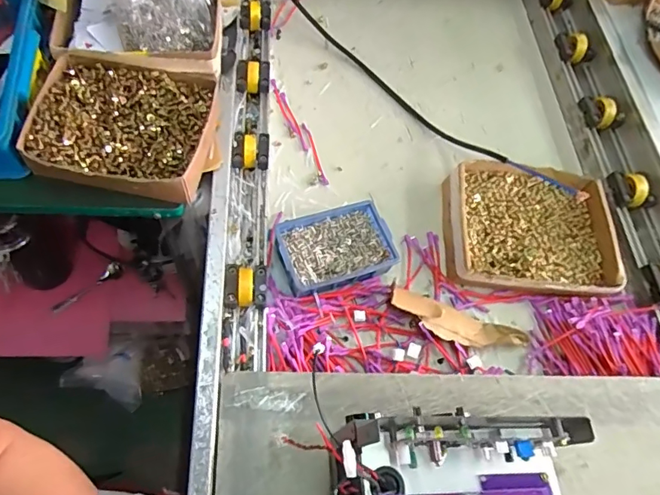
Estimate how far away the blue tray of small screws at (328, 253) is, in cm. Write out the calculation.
Endpoints: (281, 262), (388, 230)
Physical size ≈ 15.3 cm
Size in pixels = √((388 - 281)² + (262 - 230)²) = 112 px
Focal length ≈ 470 px
Distance from the camera = focal length · physical size / size in pixels = 470 · 15.3 / 112 = 64.2 cm
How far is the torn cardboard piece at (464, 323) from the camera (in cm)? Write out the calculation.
Endpoints: (390, 296), (526, 344)
Physical size ≈ 18.9 cm
Size in pixels = √((526 - 390)² + (344 - 296)²) = 144 px
Distance from the camera = focal length · physical size / size in pixels = 470 · 18.9 / 144 = 61.7 cm
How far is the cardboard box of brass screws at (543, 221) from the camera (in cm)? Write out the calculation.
Endpoints: (442, 222), (618, 241)
Physical size ≈ 25.4 cm
Size in pixels = √((618 - 442)² + (241 - 222)²) = 177 px
Distance from the camera = focal length · physical size / size in pixels = 470 · 25.4 / 177 = 67.4 cm
